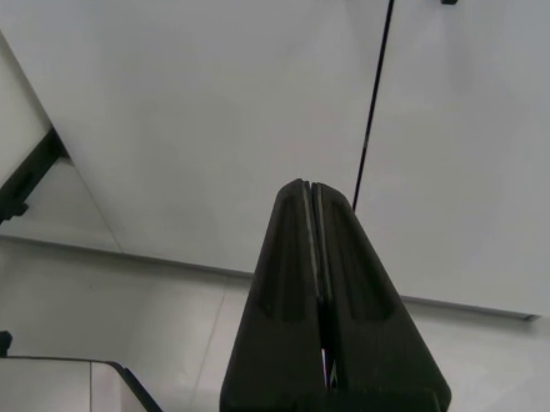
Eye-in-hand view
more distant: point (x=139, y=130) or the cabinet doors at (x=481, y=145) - Point (x=139, y=130)
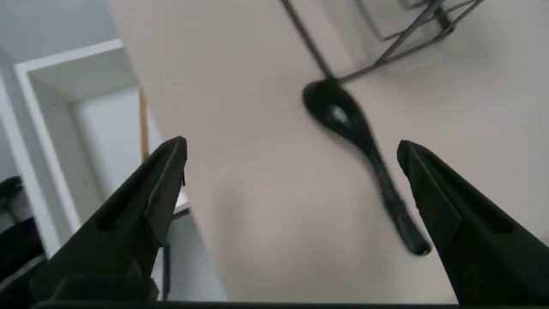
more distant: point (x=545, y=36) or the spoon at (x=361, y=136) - Point (x=545, y=36)
